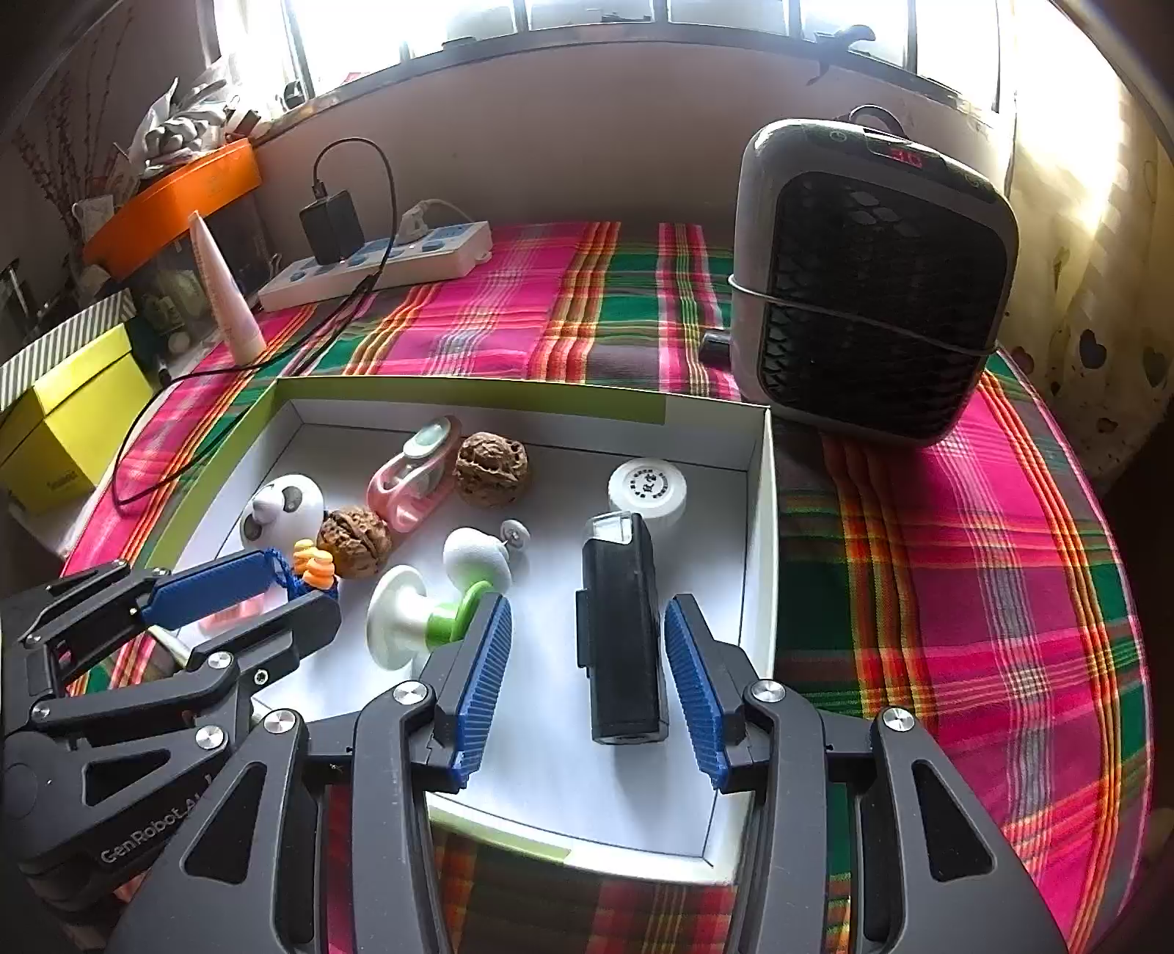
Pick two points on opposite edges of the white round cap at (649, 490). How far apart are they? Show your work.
Real size ≈ 2.7 cm
Opposite edges: (614, 472), (684, 508)
Size in pixels = sqrt((684 - 614)^2 + (508 - 472)^2) = 79 px
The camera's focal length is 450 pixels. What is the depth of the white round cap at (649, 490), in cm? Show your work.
Distance from the camera = focal length * real size / size in pixels = 450 * 2.7 / 79 = 15.4 cm
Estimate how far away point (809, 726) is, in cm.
6.6
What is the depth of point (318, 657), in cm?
13.8
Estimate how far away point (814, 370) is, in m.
0.16
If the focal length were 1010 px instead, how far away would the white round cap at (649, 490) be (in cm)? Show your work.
Distance from the camera = focal length * real size / size in pixels = 1010 * 2.7 / 79 = 34.5 cm
